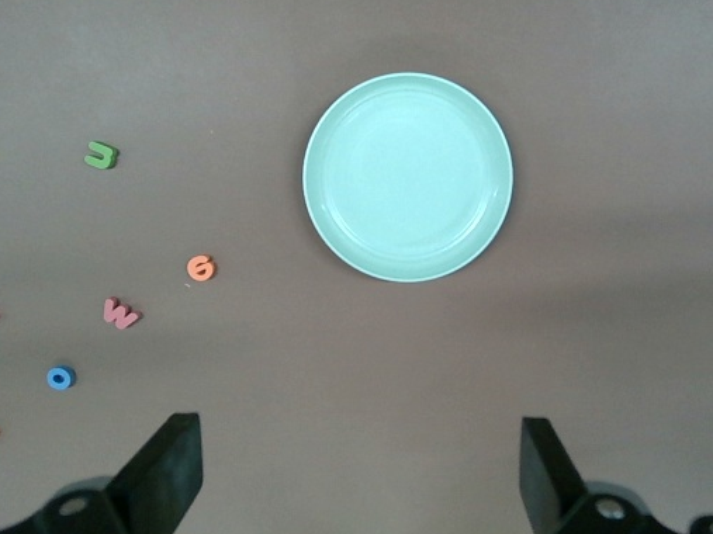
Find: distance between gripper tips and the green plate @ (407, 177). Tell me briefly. The green plate @ (407, 177) sits 38.8cm from the gripper's fingertips.
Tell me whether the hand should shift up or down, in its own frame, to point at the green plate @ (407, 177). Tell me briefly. It's up.
